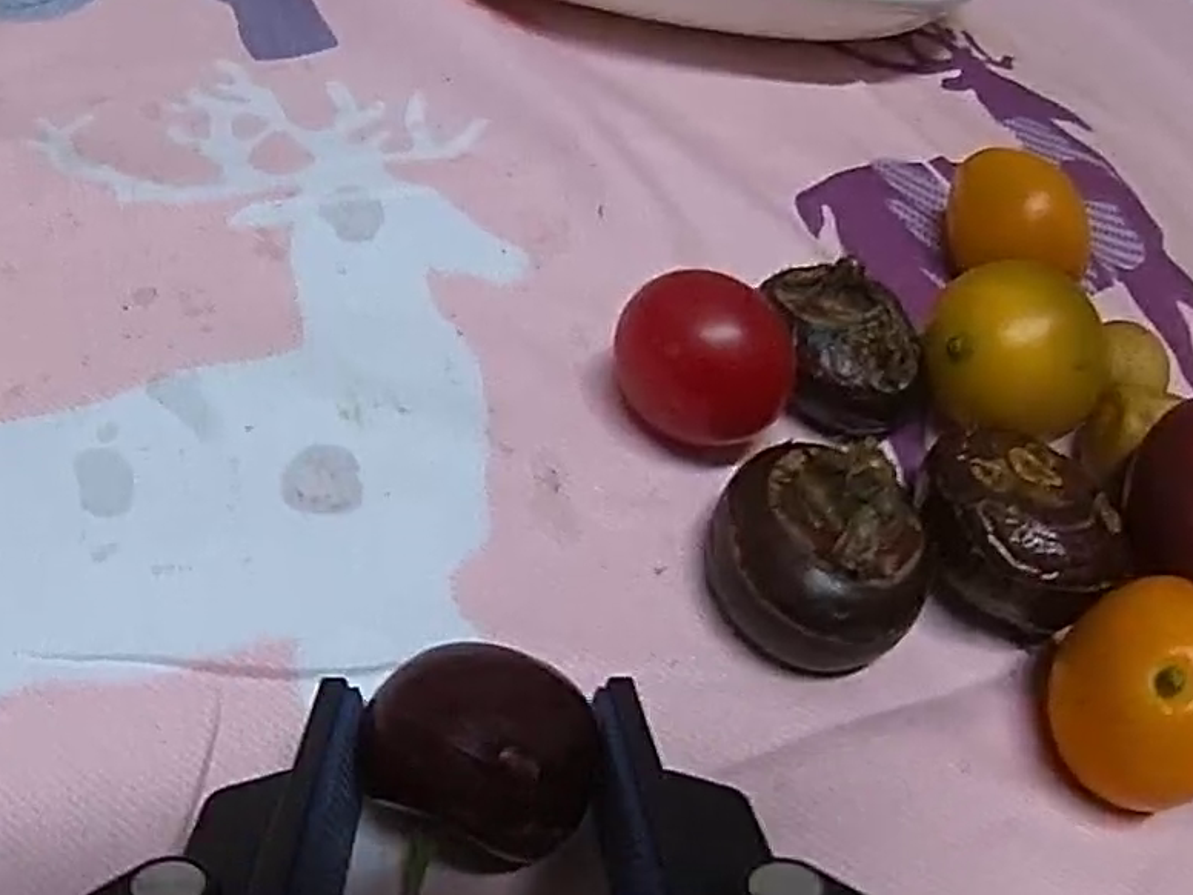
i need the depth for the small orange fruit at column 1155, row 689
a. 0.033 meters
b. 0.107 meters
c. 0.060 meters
b. 0.107 meters
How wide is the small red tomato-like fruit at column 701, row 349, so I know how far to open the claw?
0.031 meters
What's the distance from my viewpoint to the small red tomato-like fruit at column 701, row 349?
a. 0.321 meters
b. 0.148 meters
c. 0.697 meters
b. 0.148 meters
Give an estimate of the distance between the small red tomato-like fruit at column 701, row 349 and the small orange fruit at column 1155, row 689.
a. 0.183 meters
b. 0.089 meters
b. 0.089 meters
